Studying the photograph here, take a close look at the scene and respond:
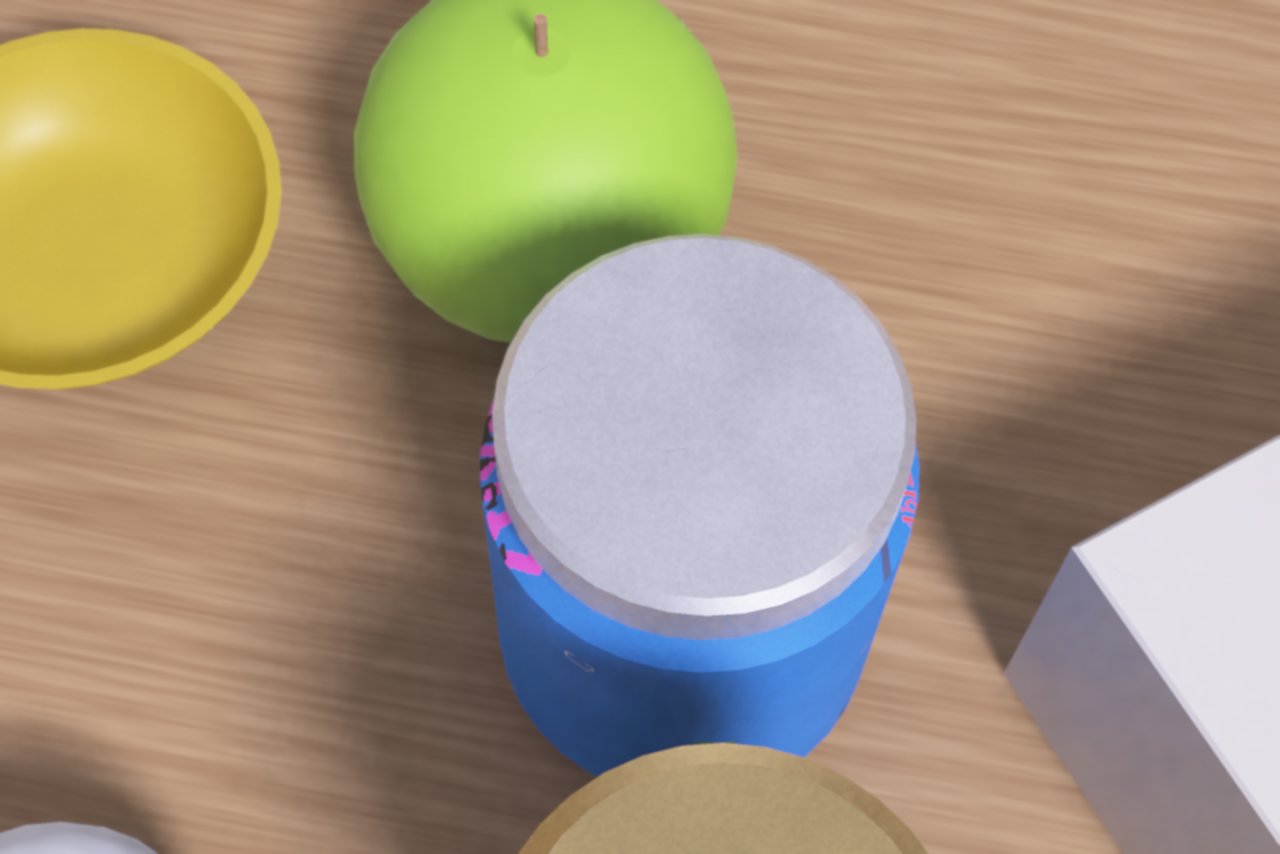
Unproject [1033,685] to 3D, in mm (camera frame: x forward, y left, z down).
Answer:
(404, -77, 51)

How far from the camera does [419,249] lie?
403 mm

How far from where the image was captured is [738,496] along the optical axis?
324 millimetres

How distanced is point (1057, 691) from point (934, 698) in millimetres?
30

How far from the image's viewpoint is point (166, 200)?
0.457 meters

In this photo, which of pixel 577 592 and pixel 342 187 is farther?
pixel 342 187

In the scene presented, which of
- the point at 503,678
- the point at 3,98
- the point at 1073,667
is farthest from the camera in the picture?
the point at 3,98

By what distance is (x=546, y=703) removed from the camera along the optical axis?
38.2cm

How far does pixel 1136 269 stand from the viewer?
18.07 inches

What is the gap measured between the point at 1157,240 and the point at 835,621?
0.169 meters

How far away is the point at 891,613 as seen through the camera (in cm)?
42.2

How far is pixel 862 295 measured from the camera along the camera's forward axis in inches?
17.90

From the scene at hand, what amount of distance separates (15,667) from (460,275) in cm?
12.0

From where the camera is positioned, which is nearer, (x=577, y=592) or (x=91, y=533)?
(x=577, y=592)

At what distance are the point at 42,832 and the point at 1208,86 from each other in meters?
0.306

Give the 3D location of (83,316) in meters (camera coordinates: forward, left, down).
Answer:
(0.444, 0.120, -0.024)

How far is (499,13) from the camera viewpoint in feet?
1.310
